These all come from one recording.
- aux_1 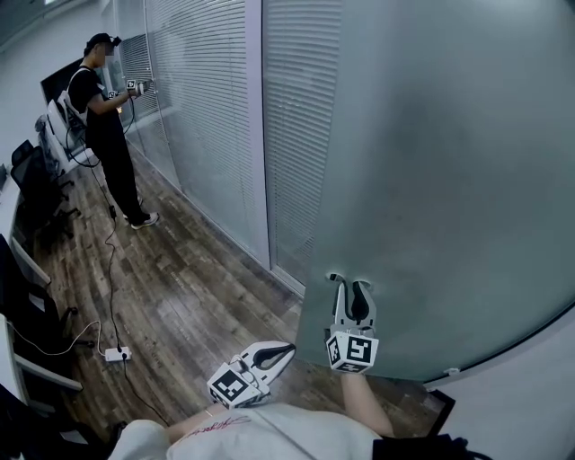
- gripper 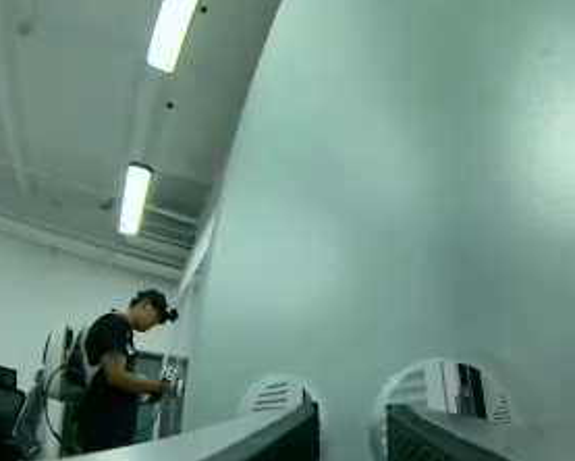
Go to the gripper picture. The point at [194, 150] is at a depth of 11.5 feet.
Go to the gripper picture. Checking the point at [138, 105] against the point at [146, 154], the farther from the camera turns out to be the point at [146, 154].
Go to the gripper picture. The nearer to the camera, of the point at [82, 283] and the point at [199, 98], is the point at [199, 98].
